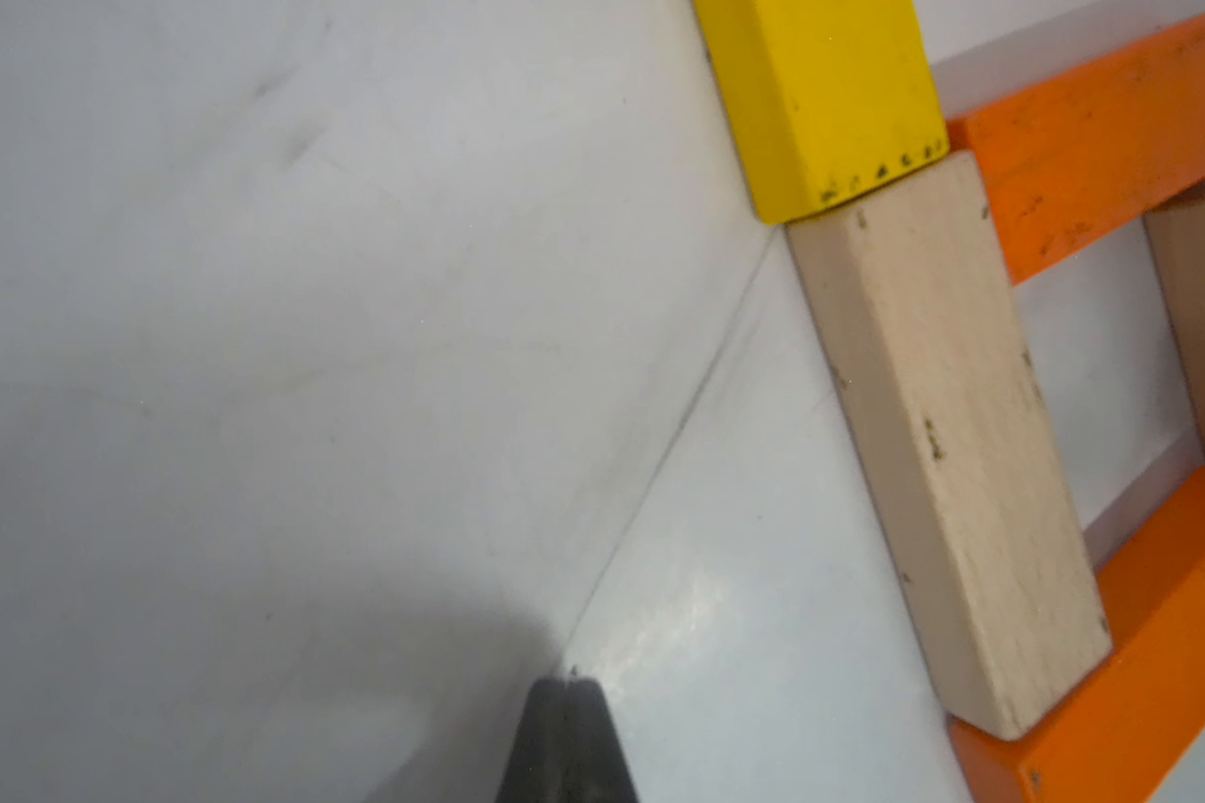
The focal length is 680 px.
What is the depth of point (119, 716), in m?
0.079
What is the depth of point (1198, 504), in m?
0.145
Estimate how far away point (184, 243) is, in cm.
8.0
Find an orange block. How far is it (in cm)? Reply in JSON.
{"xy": [1086, 148], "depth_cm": 11.9}
